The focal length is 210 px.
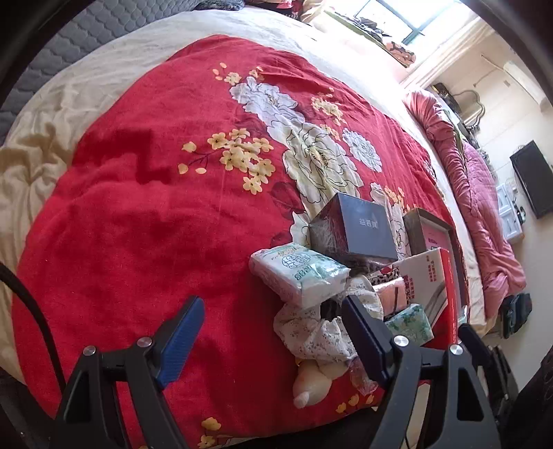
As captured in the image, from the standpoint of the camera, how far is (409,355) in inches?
2.43

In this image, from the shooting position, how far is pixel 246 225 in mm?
217

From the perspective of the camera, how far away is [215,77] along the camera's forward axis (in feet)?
0.923

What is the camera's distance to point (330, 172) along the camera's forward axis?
31.1cm

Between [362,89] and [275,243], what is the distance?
74.3cm

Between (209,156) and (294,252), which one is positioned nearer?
(294,252)

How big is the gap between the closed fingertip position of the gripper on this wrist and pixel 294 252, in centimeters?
6.9

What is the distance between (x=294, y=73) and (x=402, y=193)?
37.8cm

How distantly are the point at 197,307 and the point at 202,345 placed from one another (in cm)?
7.8

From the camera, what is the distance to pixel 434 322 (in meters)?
0.210

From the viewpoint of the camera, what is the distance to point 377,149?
0.420 m

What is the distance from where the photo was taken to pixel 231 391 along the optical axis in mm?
154

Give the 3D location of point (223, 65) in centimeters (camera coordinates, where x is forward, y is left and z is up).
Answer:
(30.0, 10.0, 34.7)

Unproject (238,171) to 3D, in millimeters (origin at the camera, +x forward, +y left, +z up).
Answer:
(235, 42, 82)

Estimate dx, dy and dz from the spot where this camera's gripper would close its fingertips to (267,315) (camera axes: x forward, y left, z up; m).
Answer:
(0.068, 0.007, -0.036)

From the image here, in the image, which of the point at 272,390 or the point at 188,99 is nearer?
the point at 272,390

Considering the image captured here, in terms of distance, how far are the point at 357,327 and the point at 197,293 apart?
0.455ft

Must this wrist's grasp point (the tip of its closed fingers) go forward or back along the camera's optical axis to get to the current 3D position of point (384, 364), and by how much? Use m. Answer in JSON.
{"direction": "back", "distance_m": 0.066}

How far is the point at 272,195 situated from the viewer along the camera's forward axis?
0.817 feet

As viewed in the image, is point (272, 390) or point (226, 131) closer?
point (272, 390)

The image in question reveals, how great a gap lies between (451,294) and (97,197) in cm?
43.6

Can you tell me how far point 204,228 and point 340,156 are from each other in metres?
0.271

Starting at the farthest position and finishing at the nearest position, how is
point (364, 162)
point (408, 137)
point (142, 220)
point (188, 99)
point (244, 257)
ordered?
point (408, 137) → point (364, 162) → point (188, 99) → point (244, 257) → point (142, 220)

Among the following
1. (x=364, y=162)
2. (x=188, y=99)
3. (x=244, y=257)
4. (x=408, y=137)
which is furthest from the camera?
(x=408, y=137)

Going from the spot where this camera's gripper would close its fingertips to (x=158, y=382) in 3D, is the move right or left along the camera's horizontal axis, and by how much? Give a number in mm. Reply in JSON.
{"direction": "left", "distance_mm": 42}

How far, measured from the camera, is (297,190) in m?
0.272

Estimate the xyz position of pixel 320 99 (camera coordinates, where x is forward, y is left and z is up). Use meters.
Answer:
(0.393, -0.104, 0.320)
